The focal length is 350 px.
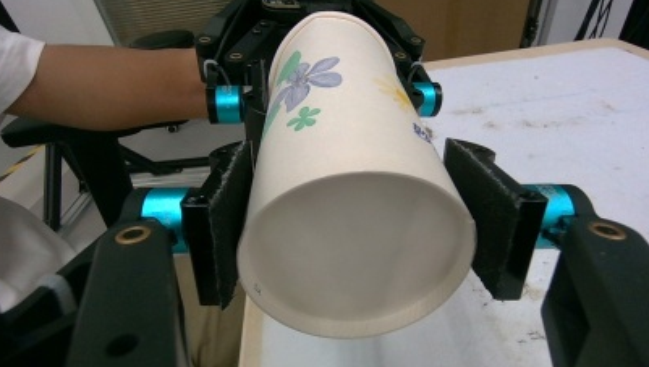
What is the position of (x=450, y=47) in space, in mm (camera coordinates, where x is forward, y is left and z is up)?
(1826, -653, 704)

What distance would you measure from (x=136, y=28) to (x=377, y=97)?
205.0 centimetres

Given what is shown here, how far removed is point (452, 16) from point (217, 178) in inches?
76.90

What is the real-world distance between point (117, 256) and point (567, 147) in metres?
0.395

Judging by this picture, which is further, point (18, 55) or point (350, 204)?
point (18, 55)

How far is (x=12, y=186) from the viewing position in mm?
1207

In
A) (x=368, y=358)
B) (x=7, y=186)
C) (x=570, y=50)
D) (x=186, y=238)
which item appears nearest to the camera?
(x=186, y=238)

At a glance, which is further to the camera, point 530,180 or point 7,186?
point 7,186

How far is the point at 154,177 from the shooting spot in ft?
4.972

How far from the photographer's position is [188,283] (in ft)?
1.232

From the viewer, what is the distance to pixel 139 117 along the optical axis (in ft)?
1.177

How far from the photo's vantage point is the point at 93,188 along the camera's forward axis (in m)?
0.445

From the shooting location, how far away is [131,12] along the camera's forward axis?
5.552ft

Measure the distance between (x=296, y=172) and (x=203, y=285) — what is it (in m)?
0.033

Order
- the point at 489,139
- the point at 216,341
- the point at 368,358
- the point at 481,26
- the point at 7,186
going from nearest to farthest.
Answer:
the point at 368,358, the point at 216,341, the point at 489,139, the point at 7,186, the point at 481,26

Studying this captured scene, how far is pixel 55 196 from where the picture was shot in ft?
3.752

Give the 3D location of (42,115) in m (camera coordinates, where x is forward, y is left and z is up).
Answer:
(0.342, 0.278, 0.067)

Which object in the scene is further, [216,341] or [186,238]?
[216,341]

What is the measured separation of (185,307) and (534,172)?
36.1cm

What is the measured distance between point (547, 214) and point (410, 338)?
0.163 m

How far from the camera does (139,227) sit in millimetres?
68

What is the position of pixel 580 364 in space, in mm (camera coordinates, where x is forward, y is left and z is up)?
(62, -45, -32)

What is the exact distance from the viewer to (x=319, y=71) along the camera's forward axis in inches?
3.98
